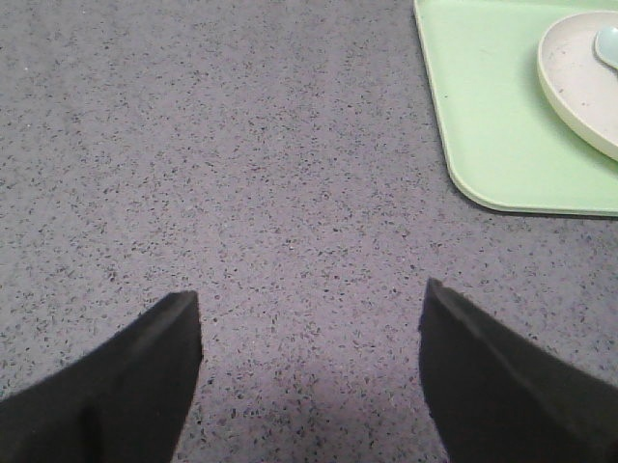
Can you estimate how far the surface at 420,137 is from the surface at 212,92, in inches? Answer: About 6.4 inches, straight-line.
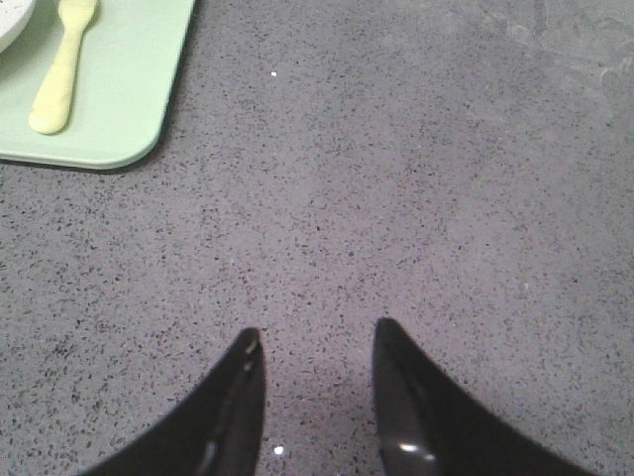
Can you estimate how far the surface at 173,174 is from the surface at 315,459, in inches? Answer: About 7.5 inches, straight-line.
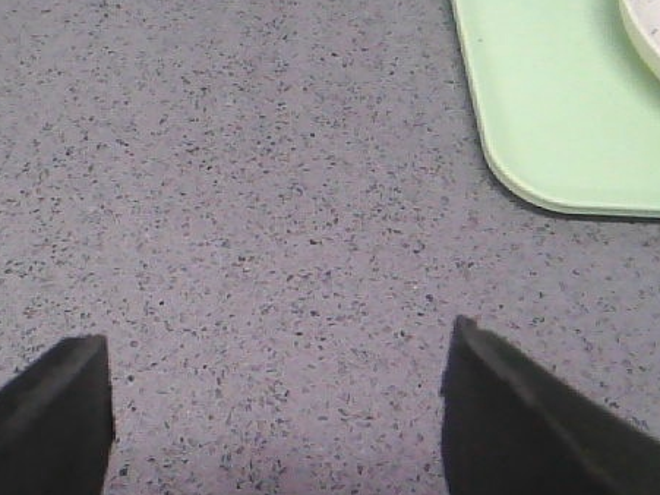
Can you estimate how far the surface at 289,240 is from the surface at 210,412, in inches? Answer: About 3.1 inches, straight-line.
